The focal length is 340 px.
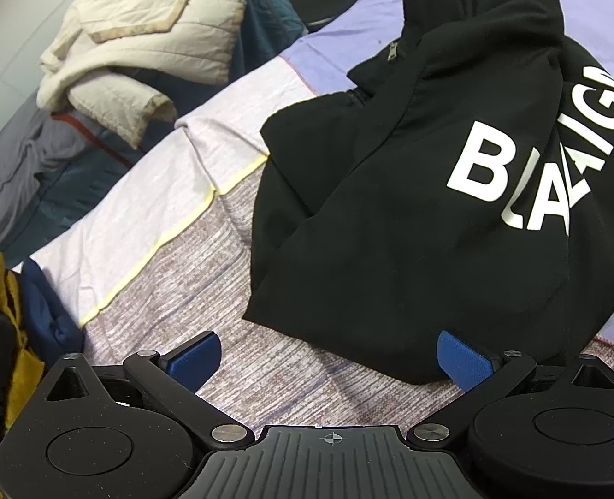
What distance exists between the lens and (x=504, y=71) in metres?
0.217

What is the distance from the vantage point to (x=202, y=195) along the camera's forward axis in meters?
0.409

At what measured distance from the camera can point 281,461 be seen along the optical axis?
5.4 cm

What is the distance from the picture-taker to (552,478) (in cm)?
3.5

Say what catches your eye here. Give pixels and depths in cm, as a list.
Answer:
- hoodie (432, 195): 21.6 cm
- cream quilted coat (142, 43): 50.8 cm

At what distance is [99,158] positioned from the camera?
71.4cm

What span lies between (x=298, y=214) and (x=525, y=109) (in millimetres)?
211

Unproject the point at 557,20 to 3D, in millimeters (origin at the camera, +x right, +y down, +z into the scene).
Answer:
(212, -199, 187)

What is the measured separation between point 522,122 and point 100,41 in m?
0.771

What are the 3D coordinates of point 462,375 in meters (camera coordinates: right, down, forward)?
(0.056, 0.046, 0.110)

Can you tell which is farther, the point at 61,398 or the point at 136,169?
the point at 136,169

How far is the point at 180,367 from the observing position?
10.4cm

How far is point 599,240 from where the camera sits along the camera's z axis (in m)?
0.211

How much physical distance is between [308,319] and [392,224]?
0.100m

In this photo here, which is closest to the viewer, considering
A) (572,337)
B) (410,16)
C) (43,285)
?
(572,337)

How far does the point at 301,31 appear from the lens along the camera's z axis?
75.5 cm

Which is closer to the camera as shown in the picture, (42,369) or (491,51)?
(491,51)

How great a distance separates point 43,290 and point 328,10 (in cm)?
94.7
